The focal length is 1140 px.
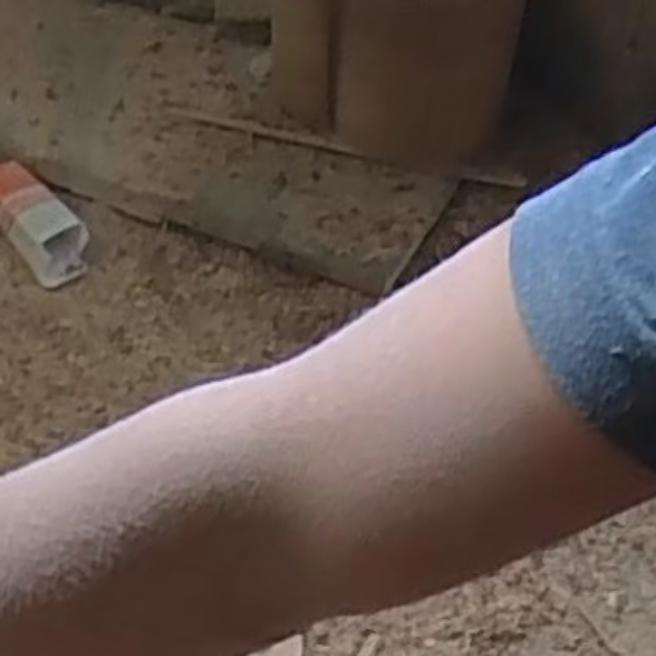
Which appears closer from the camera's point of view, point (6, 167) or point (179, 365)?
point (179, 365)

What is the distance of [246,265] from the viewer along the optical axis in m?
0.923

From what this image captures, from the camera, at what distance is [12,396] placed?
33.19 inches

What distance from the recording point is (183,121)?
1.005 metres

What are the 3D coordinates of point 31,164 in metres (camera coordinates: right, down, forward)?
(-0.251, -0.138, 0.974)

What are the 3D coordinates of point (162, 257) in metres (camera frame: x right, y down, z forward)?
(-0.135, -0.057, 0.934)

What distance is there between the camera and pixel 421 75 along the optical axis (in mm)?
929

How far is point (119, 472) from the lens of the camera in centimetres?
28.4

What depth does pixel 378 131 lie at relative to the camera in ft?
3.123

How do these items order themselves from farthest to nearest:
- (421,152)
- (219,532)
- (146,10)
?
1. (146,10)
2. (421,152)
3. (219,532)

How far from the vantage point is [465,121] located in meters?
0.953

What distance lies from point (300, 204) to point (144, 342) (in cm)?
16.9

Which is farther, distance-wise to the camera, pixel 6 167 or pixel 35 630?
pixel 6 167

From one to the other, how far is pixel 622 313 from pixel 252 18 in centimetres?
89.5

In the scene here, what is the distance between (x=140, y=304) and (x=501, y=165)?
322 mm

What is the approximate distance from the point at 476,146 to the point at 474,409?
730 millimetres

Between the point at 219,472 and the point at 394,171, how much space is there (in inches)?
27.83

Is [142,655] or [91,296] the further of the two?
[91,296]

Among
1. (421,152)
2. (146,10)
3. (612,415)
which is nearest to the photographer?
(612,415)

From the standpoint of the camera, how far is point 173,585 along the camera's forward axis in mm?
285

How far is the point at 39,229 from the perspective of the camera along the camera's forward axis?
36.41 inches

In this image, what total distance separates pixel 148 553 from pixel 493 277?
0.355 feet

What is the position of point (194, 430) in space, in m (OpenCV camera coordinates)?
(-0.033, 0.026, 0.285)
